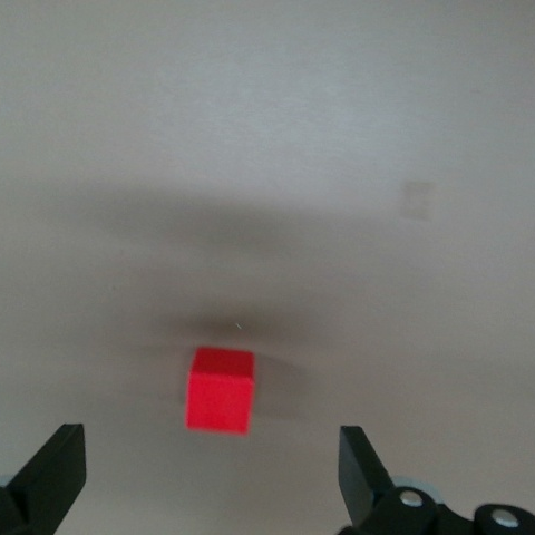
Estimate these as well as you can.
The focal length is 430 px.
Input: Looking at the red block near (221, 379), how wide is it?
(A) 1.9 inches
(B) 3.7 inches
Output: (A) 1.9 inches
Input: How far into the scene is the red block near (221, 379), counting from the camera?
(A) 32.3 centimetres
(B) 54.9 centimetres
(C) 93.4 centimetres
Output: (A) 32.3 centimetres
